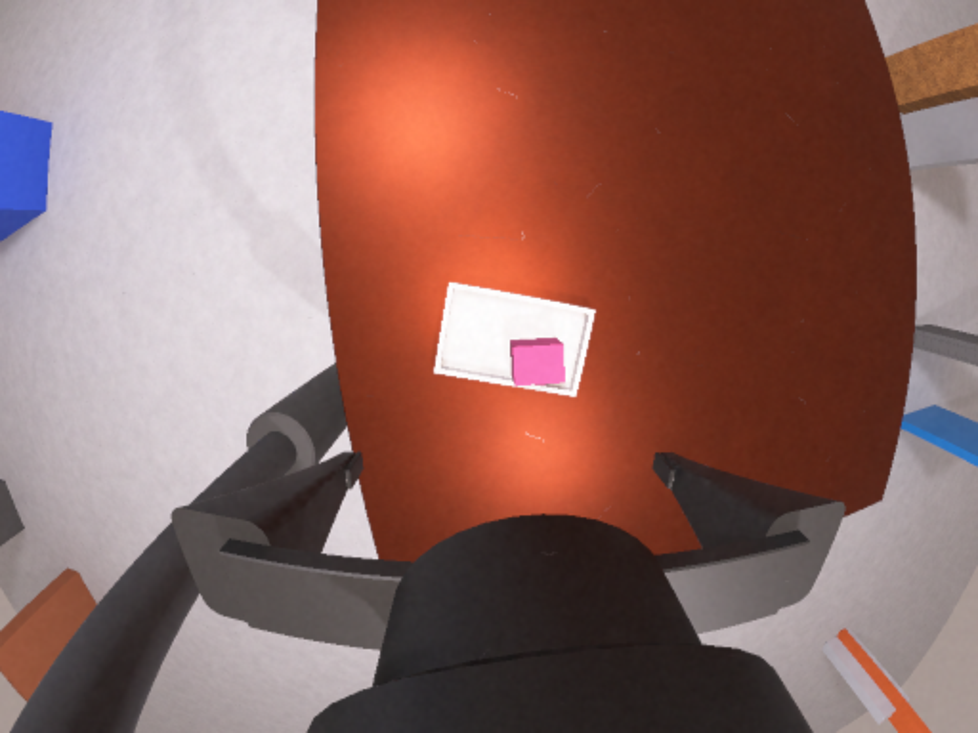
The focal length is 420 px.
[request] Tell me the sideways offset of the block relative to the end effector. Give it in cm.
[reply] 3.9 cm right
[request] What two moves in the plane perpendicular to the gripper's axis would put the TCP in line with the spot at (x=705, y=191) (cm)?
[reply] 23.4 cm right, then 16.4 cm up
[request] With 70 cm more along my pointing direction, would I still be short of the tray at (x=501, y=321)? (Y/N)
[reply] N
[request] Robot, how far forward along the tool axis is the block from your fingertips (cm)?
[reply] approximately 24.3 cm
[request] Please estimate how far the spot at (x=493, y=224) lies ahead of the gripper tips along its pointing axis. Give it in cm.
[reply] approximately 28.7 cm
